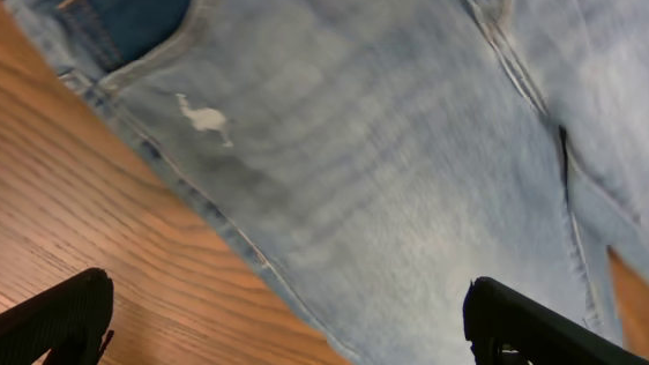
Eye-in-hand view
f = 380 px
1. For alignment with the denim located at x=388, y=105, what lateral step should the arm take?
[A] left: 0.06 m
[B] right: 0.06 m
[B] right: 0.06 m
2. Guess how far the denim located at x=388, y=105 is from the lens.
[A] 0.17 m
[B] 0.09 m
[C] 0.24 m
[D] 0.12 m
[C] 0.24 m
